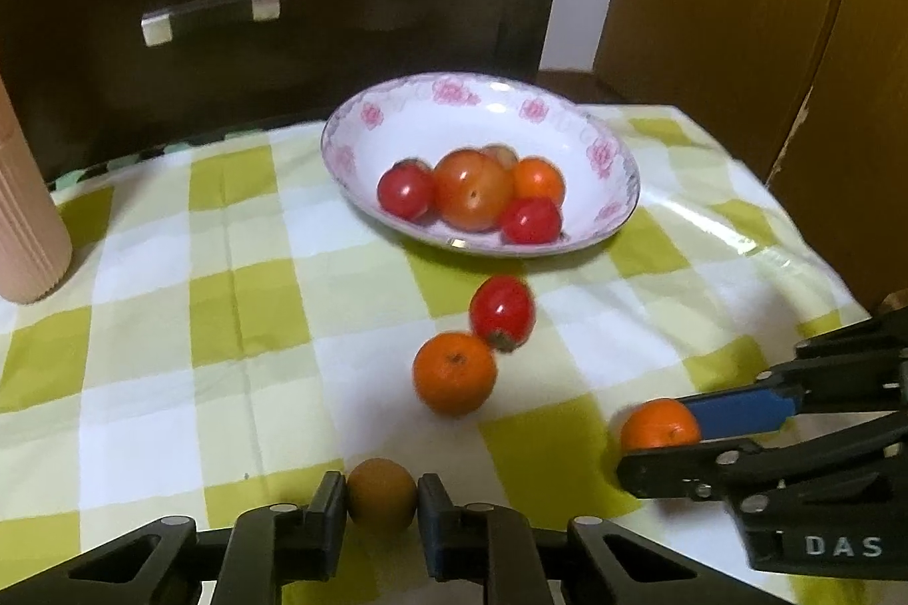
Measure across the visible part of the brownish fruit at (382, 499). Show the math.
True size ≈ 2.3 cm
Endpoints: (382, 458), (382, 532)
Size in the image = 532 - 458 = 74 px
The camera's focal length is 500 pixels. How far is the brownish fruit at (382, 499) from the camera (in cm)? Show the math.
Depth = focal length × true size / size in the image = 500 × 2.3 / 74 = 15.5 cm
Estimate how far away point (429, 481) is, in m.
0.14
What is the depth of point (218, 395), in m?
0.21
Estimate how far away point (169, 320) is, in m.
0.23
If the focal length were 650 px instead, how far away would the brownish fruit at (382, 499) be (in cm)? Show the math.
Depth = focal length × true size / size in the image = 650 × 2.3 / 74 = 20.2 cm
